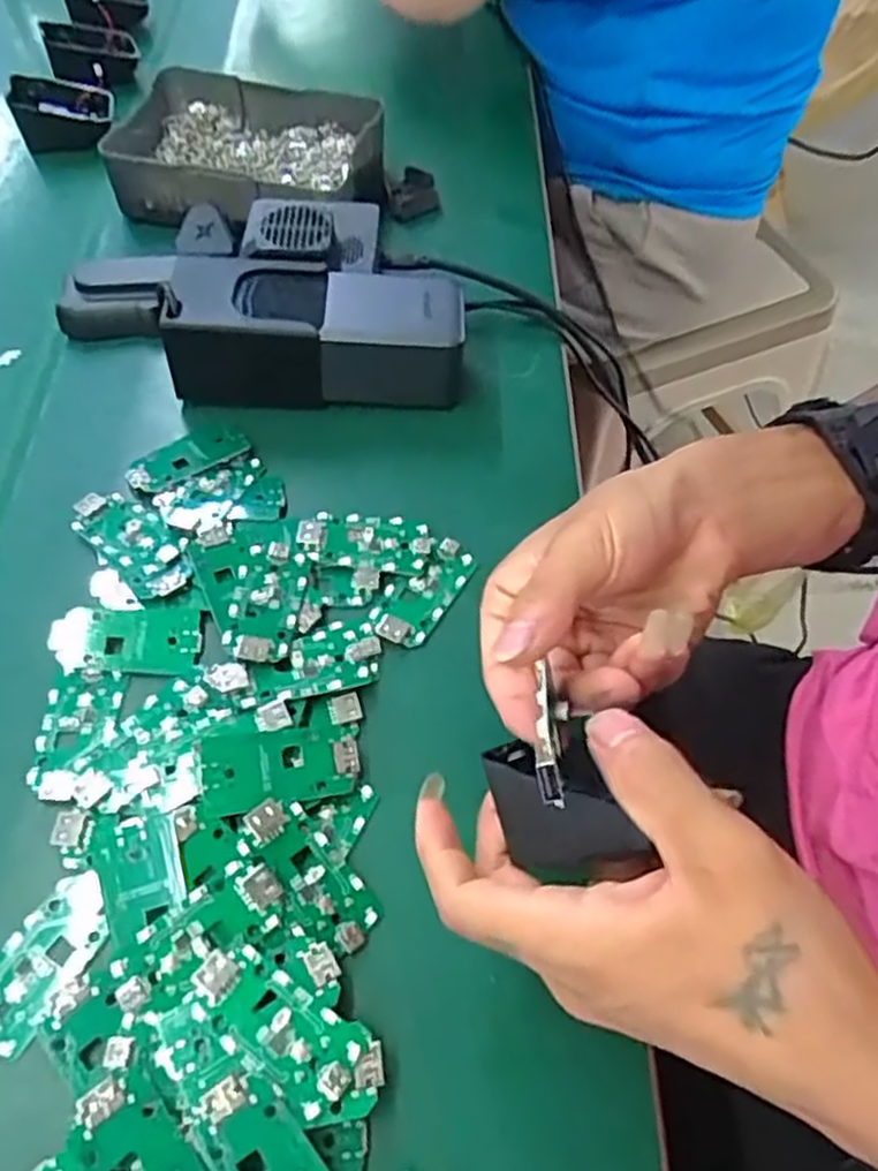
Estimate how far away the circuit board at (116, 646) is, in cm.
37.6
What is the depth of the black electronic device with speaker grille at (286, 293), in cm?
47.6
